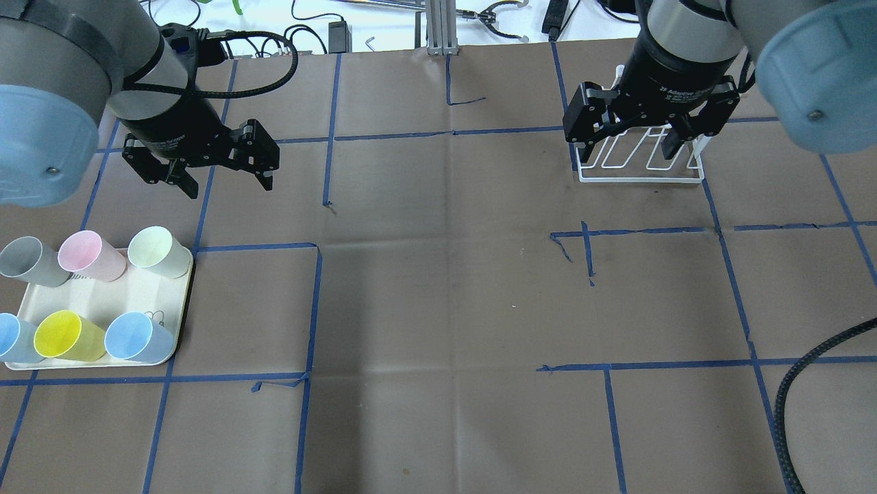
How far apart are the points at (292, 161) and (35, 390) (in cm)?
59.1
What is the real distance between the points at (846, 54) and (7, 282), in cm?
120.7
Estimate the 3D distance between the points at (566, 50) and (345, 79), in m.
0.491
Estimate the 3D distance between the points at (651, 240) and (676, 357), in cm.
21.0
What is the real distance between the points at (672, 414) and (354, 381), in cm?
50.5
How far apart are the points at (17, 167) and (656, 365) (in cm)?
80.7
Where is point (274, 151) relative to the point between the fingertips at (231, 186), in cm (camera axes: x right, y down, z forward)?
6.8, -3.4, -4.5
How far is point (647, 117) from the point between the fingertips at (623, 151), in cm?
9.1
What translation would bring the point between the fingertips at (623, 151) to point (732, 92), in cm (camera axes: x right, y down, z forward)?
5.9, -3.4, -9.9
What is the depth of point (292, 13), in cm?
128.2
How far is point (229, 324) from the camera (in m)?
0.838
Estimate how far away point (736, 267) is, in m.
0.833
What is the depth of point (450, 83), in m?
1.037
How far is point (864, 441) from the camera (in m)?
0.716
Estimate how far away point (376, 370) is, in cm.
79.6
